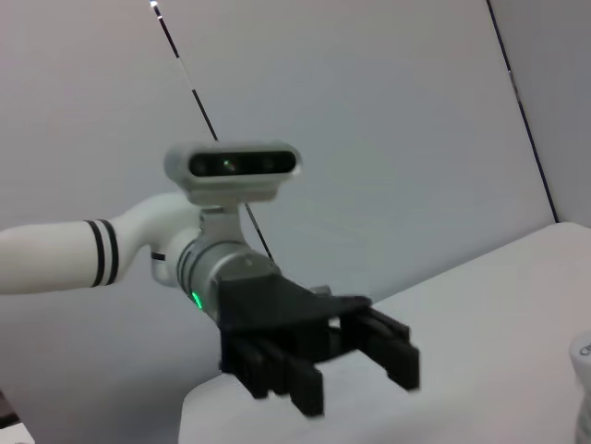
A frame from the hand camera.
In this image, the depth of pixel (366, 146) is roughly 73.7 cm.
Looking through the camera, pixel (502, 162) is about 77.5 cm away.
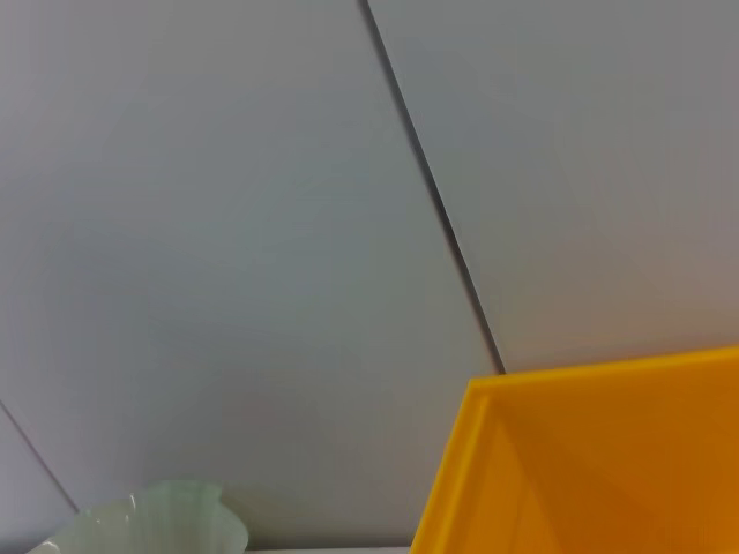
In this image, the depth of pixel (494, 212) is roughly 31.3 cm.
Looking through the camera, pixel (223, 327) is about 41.4 cm away.
